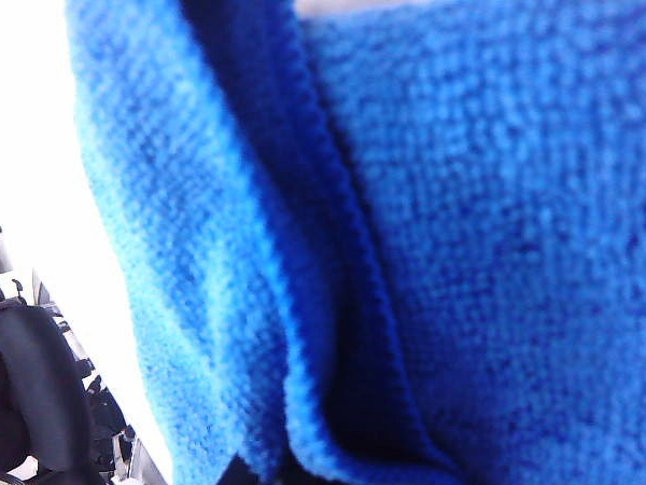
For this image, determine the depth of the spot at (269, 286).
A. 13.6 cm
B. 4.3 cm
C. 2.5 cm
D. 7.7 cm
D
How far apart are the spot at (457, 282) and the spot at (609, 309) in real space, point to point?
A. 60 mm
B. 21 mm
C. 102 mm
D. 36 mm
B
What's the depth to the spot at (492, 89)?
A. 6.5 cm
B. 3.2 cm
A
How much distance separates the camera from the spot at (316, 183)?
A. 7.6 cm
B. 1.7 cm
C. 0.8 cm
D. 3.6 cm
A
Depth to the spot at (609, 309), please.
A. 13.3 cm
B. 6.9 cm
B
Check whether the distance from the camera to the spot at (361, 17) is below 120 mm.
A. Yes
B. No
A
